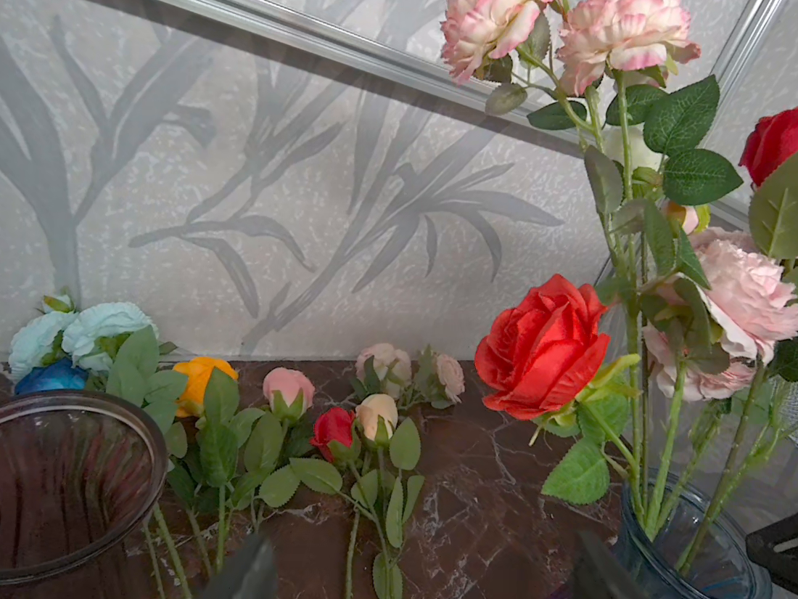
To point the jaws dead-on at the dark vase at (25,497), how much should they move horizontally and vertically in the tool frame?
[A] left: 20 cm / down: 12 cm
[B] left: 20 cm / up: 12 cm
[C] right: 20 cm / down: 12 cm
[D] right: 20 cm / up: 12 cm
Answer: [A]
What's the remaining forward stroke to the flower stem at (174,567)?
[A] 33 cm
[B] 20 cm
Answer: [B]
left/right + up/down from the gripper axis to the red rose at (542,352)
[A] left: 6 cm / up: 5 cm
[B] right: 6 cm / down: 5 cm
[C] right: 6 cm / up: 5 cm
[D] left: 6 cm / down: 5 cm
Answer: [B]
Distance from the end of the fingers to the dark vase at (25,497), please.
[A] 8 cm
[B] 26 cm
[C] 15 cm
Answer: [B]
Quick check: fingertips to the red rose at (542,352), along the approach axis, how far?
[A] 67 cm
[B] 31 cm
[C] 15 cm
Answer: [C]
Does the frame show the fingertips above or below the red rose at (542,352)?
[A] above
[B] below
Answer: [B]
